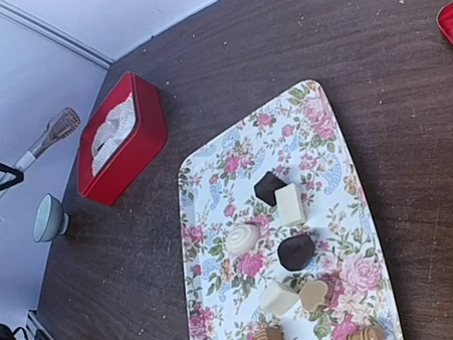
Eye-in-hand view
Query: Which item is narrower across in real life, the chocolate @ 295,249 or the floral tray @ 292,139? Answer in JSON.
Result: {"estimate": "chocolate"}
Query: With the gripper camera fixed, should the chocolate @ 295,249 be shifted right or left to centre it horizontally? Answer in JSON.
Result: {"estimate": "left"}
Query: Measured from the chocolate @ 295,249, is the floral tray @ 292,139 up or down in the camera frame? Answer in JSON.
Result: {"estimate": "up"}
